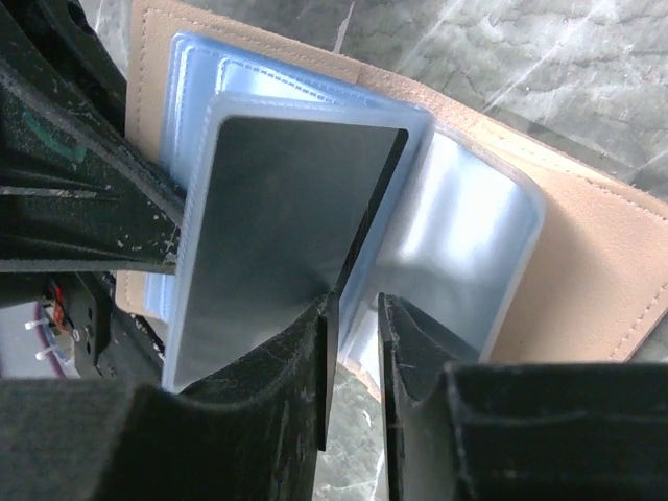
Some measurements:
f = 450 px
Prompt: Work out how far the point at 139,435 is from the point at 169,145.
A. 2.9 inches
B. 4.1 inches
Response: B.

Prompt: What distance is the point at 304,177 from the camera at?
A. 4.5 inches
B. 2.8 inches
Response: A.

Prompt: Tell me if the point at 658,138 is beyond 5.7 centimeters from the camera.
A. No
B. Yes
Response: B.

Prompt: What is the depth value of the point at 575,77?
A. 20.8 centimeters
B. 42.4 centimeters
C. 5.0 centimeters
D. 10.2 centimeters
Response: D.

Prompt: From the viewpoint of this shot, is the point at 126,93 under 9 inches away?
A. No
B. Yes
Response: B.

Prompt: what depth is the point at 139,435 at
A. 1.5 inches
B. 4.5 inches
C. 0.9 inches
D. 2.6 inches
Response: A.

